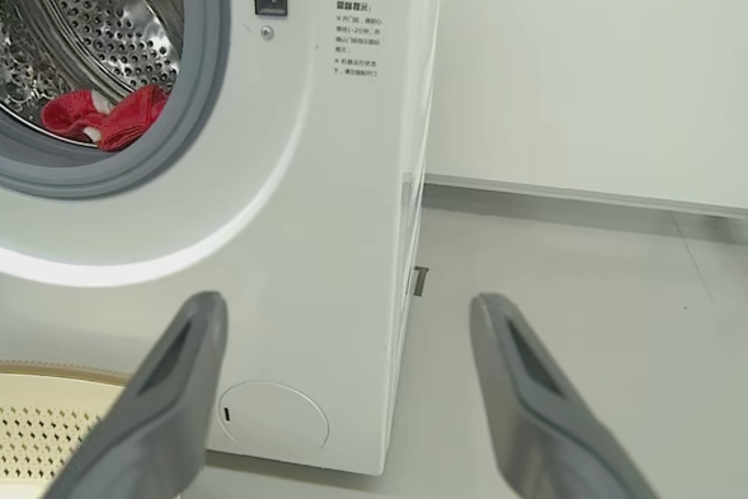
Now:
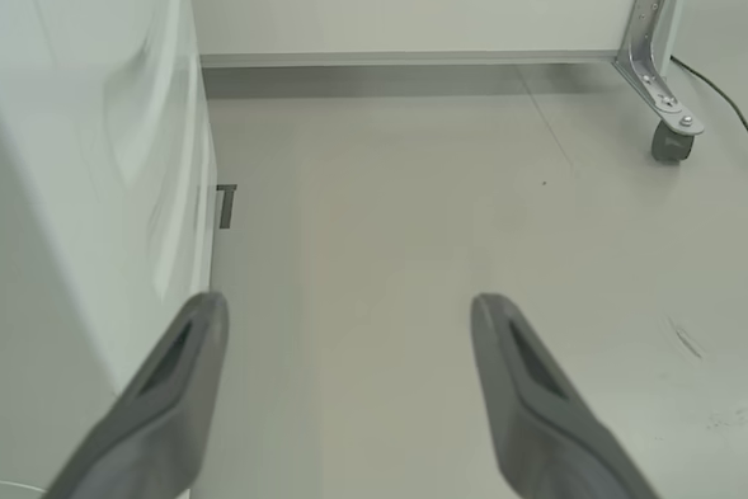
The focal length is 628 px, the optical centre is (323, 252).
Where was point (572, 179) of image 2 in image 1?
[712, 309]
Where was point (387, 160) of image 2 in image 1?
[552, 270]
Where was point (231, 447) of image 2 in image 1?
[413, 438]
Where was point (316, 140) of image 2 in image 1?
[494, 246]
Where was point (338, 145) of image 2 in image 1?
[511, 253]
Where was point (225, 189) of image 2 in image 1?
[420, 270]
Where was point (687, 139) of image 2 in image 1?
out of view
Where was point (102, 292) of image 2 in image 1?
[397, 276]
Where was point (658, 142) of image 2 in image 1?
out of view
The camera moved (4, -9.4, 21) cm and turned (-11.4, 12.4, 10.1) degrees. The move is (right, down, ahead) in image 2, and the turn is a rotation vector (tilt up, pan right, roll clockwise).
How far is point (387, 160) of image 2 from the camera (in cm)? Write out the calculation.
In image 1: (552, 270)
Lens distortion: small
Corrected for the turn = (552, 270) rotated by (11.4, -12.4, -10.1) degrees = (399, 119)
Parallax in y = 119 - 160 = -41 px
Pixels from centre = 119 - 252 = -133 px
Depth = (focal length * move down - pixels from centre * move ahead) / parallax = (628 * (-9.4) - (-133) * 21) / (-41) = (-5903.2 - (-2793)) / (-41) = -3110.2 / (-41) = 75.9 cm
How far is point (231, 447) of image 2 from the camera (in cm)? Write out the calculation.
In image 1: (413, 438)
Lens distortion: small
Corrected for the turn = (413, 438) rotated by (11.4, -12.4, -10.1) degrees = (295, 301)
Parallax in y = 301 - 447 = -146 px
Pixels from centre = 301 - 252 = 49 px
Depth = (focal length * move down - pixels from centre * move ahead) / parallax = (628 * (-9.4) - 49 * 21) / (-146) = (-5903.2 - 1029) / (-146) = -6932.2 / (-146) = 47.5 cm
